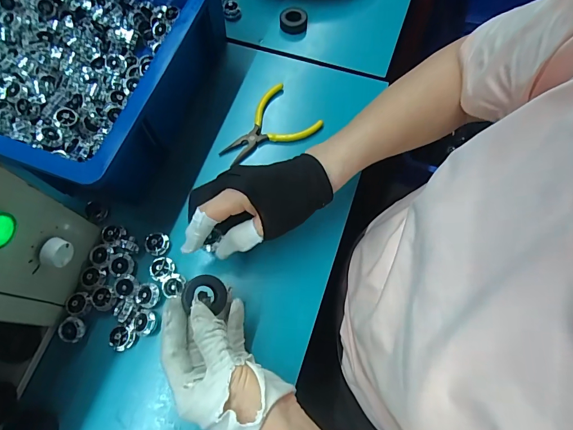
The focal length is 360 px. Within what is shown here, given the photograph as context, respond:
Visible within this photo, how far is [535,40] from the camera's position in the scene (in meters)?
0.267

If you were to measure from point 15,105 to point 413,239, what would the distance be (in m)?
0.446

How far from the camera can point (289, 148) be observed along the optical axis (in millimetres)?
437

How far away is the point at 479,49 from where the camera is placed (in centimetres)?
32.4

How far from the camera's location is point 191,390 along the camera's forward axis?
0.934 ft

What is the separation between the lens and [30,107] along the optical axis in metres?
0.401

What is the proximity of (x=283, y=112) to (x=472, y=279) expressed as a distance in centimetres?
30.9

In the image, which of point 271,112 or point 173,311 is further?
point 271,112

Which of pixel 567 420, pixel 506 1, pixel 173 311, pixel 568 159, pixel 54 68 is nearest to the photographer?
pixel 567 420

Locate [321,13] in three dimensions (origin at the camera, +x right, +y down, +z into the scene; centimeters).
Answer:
(5.0, -29.2, 51.9)

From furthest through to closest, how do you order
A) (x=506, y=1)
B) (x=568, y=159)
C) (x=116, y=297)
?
(x=506, y=1) → (x=116, y=297) → (x=568, y=159)

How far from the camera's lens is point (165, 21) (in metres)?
0.477

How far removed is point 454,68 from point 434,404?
0.951ft

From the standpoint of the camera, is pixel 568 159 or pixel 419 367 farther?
pixel 419 367

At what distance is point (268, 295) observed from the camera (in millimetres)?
396

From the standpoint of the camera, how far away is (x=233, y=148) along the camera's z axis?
430 mm

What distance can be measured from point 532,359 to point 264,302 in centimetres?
25.1

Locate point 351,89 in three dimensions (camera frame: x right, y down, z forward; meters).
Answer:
(0.084, -0.163, 0.468)

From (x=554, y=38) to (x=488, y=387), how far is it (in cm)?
23.2

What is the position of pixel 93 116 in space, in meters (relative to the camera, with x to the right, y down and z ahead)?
(-0.218, -0.111, 0.402)

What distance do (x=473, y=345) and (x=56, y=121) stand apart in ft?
1.444

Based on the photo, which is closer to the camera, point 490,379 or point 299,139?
point 490,379

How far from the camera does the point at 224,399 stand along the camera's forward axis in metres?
0.264
